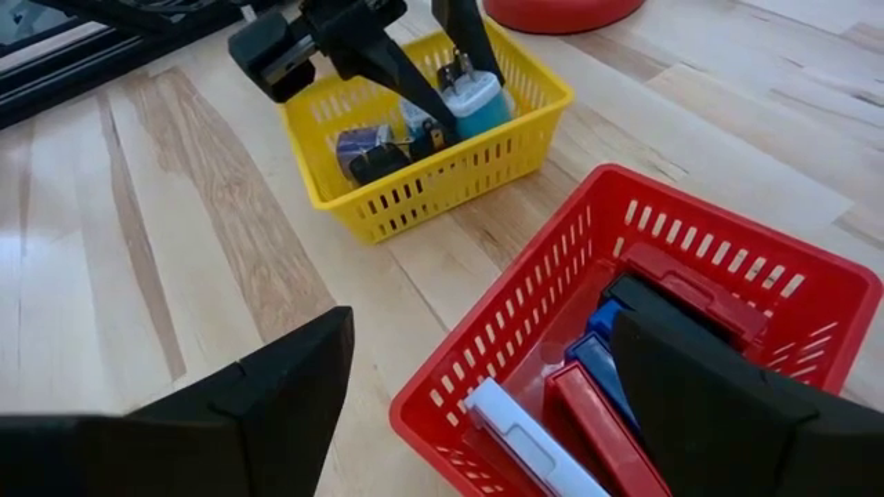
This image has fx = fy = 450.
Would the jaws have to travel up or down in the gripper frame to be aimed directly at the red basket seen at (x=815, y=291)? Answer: Down
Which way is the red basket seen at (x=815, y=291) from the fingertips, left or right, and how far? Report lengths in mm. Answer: 136 mm right
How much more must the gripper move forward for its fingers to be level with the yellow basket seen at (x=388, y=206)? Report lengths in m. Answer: 0.152 m
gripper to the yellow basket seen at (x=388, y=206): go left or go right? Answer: Left
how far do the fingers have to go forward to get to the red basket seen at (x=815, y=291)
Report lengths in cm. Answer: 6.2 cm
